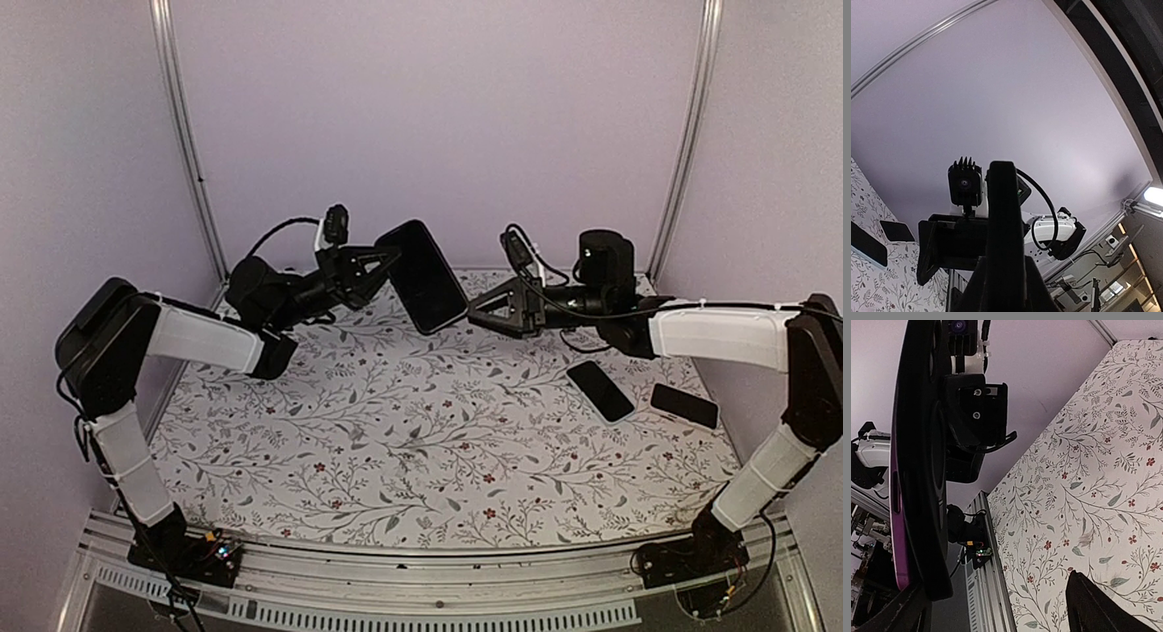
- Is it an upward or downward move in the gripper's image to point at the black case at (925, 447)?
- The answer is up.
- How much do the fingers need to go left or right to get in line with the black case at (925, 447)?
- That's 28 millimetres to the left.
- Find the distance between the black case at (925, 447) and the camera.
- 83 millimetres, roughly.
